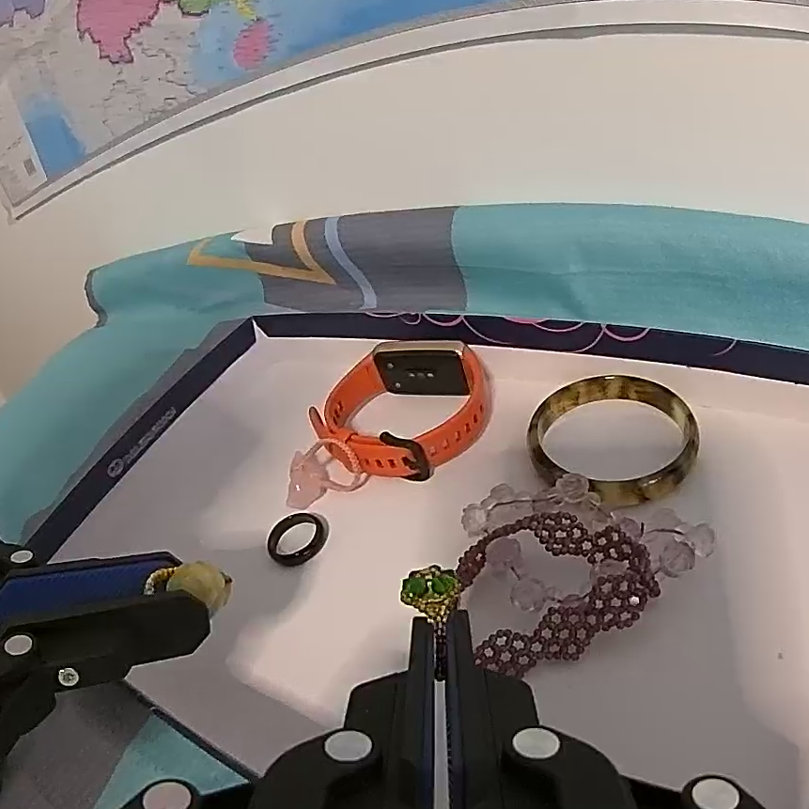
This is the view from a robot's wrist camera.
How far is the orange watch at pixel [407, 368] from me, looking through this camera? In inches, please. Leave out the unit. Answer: 9.4
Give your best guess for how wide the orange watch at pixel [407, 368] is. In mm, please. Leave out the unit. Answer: 69
